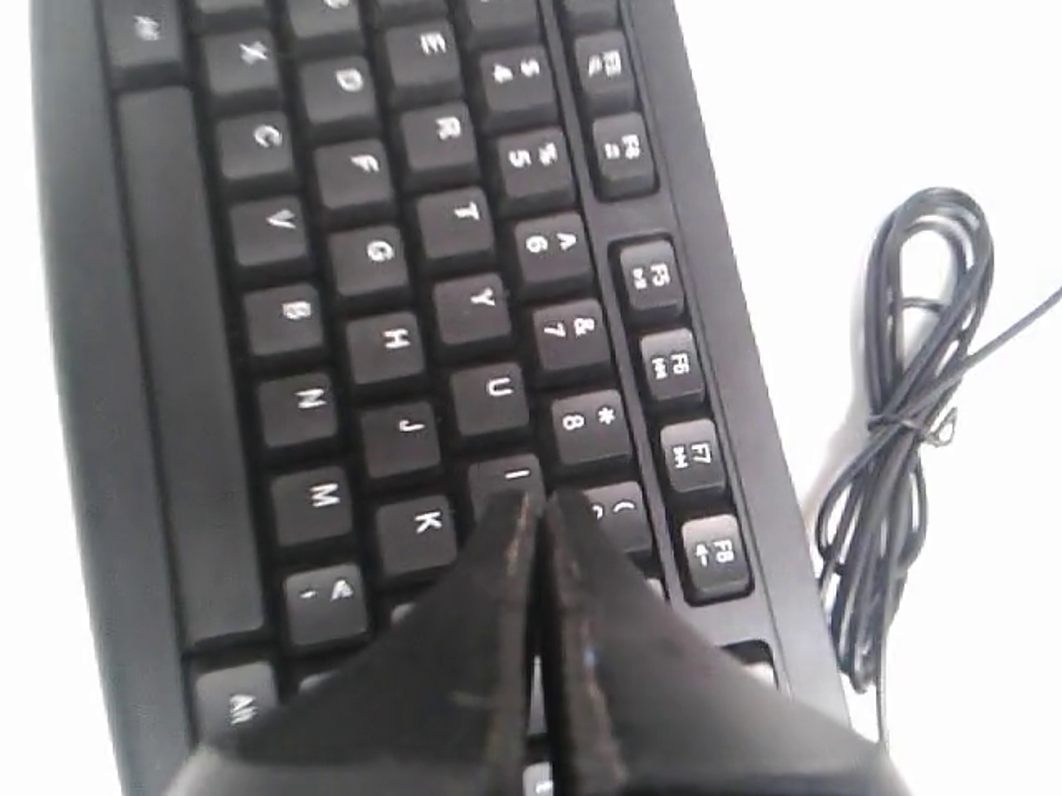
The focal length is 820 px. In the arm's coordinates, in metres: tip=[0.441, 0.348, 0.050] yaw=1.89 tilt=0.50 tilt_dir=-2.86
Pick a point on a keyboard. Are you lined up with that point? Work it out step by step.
Keyboard: pixel (389, 257)
Where the gripper would land: (527, 564)
Offset right in the image ≈ -0.030 m
Offset up in the image ≈ 0.062 m
Image right, in the arm's axes = (cos(yaw), sin(yaw)) = (cos(1.89), sin(1.89)) = (-0.314, 0.949)
Image up, in the arm's axes = (-sin(yaw), cos(yaw)) = (-0.949, -0.314)
Move = offset right * image right + offset up * image up = -0.030 * (-0.314, 0.949) + 0.062 * (-0.949, -0.314) = (-0.049, -0.048) m
New position = tip + move = (0.441, 0.348) + (-0.049, -0.048) = (0.392, 0.300) m
Distance to move = sqrt((-0.049)^2 + (-0.048)^2) = 0.069 m
Lined up (within 0.02 m)? 0.069 >= 0.02, so no
